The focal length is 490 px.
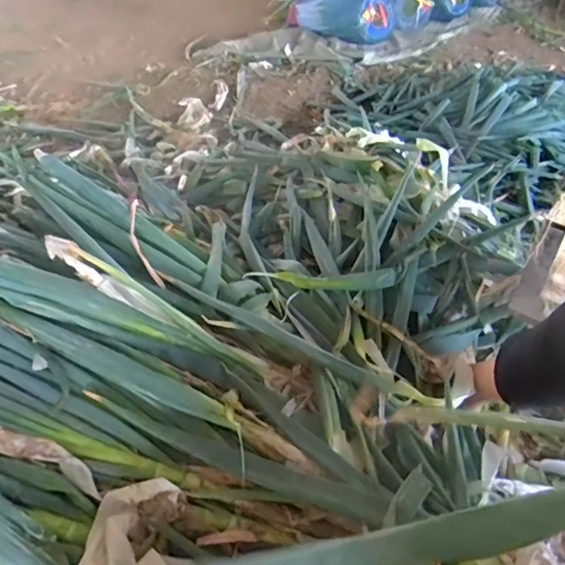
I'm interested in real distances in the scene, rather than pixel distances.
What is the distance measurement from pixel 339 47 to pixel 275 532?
2389 millimetres

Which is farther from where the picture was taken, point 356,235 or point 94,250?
point 356,235

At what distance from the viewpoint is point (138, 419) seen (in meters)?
0.76

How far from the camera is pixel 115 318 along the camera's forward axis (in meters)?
0.83

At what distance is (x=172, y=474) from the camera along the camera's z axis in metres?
0.72

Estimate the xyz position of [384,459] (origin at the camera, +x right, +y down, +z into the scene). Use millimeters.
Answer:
(164, 281, 780)

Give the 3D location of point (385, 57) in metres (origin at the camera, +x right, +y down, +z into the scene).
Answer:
(0.525, -1.140, 2.385)

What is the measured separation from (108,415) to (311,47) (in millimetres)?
2349

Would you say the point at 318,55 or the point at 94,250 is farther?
the point at 318,55

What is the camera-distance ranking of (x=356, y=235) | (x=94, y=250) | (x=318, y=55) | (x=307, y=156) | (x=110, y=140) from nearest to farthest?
(x=94, y=250), (x=356, y=235), (x=307, y=156), (x=110, y=140), (x=318, y=55)

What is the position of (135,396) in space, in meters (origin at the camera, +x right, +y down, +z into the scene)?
(-0.222, 0.173, 0.785)

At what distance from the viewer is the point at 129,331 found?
835mm

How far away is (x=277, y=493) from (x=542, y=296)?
1.862 feet

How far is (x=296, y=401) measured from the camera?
85.5cm

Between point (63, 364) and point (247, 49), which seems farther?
point (247, 49)

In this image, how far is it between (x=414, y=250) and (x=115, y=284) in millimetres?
604

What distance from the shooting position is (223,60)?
253.0cm

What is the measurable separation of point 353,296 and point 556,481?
1.611 ft

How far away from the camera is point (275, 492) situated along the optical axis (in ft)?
2.33

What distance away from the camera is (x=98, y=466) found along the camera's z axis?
0.72m

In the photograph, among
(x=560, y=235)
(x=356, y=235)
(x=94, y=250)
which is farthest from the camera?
(x=356, y=235)

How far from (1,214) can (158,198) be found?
356 mm

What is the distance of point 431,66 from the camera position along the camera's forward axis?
7.136 feet
